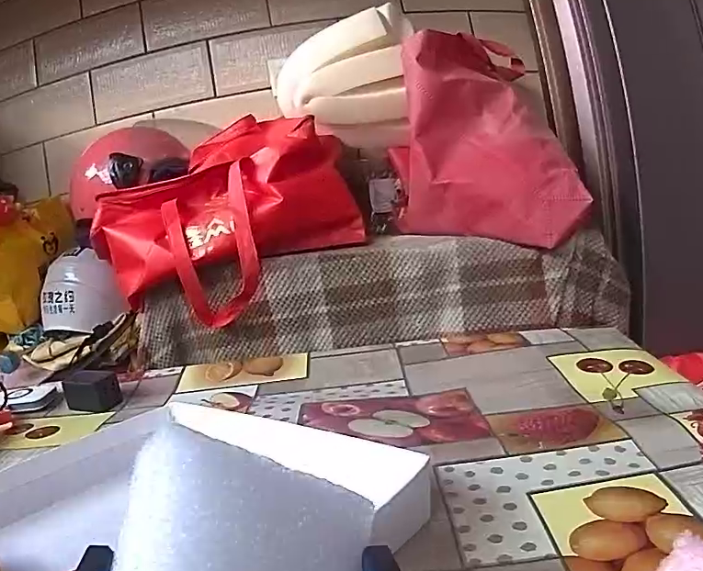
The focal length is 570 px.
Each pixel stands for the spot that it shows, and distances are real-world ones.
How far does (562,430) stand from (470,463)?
9.0cm

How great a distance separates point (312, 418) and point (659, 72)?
72.5 cm

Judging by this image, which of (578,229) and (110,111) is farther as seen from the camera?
(110,111)

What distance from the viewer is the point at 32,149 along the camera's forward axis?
114.0cm

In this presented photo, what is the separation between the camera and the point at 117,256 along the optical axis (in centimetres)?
83.6

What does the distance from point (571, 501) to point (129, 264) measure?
709 mm

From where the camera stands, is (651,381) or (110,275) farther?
(110,275)

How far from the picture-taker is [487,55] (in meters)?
0.913

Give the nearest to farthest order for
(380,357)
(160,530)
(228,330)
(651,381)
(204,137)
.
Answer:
(160,530) → (651,381) → (380,357) → (228,330) → (204,137)

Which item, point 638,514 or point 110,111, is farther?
point 110,111

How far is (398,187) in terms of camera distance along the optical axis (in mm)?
946

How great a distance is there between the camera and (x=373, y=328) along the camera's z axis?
32.25 inches

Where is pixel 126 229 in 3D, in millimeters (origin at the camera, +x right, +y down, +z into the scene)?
(-339, -96, 825)

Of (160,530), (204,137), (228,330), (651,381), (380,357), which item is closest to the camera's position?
(160,530)

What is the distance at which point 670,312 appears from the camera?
2.517 ft

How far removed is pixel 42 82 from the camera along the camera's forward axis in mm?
1122

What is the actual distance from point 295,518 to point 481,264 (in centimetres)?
70.9

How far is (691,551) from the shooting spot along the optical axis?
0.187 m

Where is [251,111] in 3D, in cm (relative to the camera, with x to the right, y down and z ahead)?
(-19.0, -36.6, 112.8)

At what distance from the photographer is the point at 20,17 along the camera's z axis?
1.100m

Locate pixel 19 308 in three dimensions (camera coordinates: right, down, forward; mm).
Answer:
(-613, 22, 934)

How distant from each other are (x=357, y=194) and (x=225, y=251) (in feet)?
0.934

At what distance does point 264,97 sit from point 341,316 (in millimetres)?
554
